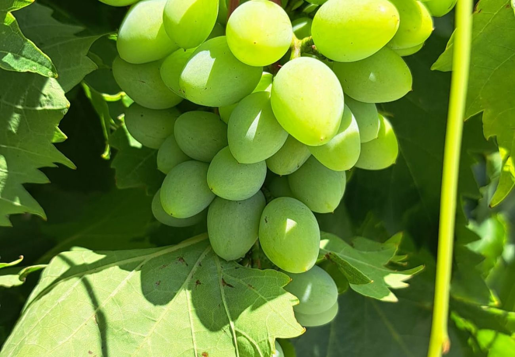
Question: So how far away from us is the green grape at pixel [302, 99] in this picture?
a: 38 cm
b: 14 cm
c: 23 cm
Answer: c

Question: i need the depth for the shaded leaf at pixel [367, 265]
a: 30 cm
b: 43 cm
Answer: a

Question: Checking: how far is the spot at pixel [42, 20] from my camera right now?
a: 18 cm
b: 30 cm
c: 49 cm
Answer: b

Question: Is it the case that the spot at pixel [426, 116] lies farther from the camera than the spot at pixel [7, 156]?
a: Yes
b: No
Answer: a

